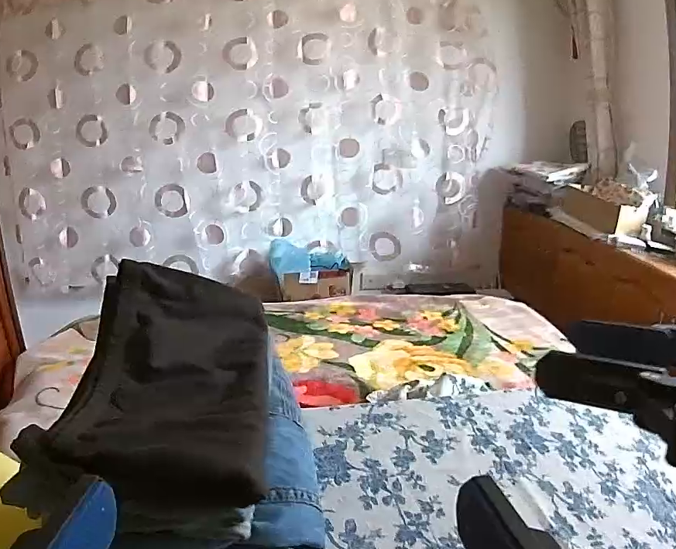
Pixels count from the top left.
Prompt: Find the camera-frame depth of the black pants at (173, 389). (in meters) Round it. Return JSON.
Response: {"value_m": 0.29}

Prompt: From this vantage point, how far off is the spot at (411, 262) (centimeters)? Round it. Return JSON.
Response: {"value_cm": 227}

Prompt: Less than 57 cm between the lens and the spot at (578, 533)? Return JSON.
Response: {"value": true}

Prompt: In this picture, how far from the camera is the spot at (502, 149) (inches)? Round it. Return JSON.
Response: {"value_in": 87}

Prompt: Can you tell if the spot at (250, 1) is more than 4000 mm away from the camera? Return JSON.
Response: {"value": false}

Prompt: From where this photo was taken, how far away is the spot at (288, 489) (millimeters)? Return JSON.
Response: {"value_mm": 293}

